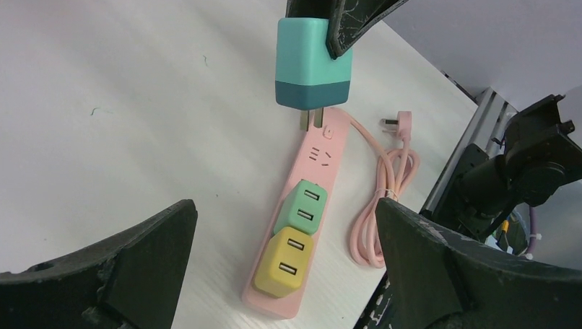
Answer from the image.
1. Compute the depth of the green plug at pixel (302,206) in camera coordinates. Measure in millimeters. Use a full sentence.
The distance from the camera to the green plug at pixel (302,206) is 231 millimeters.
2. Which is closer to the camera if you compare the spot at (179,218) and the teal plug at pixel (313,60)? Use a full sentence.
Between the teal plug at pixel (313,60) and the spot at (179,218), the nearer to the camera turns out to be the spot at (179,218).
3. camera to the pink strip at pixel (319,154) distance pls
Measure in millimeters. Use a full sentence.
The camera sees the pink strip at pixel (319,154) at a depth of 323 millimeters.
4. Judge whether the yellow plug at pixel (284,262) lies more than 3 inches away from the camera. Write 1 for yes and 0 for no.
1
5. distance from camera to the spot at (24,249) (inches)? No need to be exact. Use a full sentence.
The spot at (24,249) is at a depth of 8 inches.
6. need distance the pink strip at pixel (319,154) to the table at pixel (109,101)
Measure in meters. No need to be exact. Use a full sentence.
The distance from the pink strip at pixel (319,154) to the table at pixel (109,101) is 0.21 meters.
